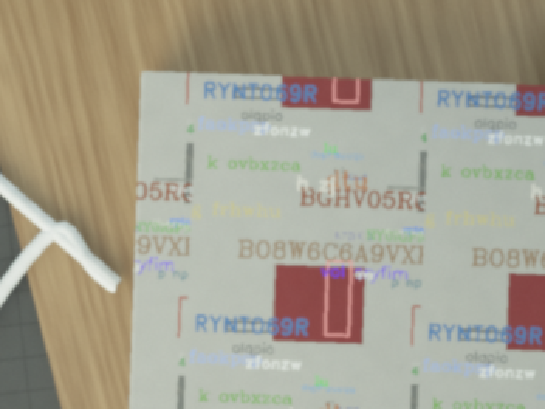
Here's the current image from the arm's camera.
Quick one: depth of the spot at column 403, row 138, in inches?
10.3
I want to know how far the spot at column 144, row 104 is from the camera. [inches]
10.1
How far does the camera sit from the book near column 367, row 341, in inches?
10.2
Please report the distance between the lens and the spot at column 14, row 146. [inches]
11.0
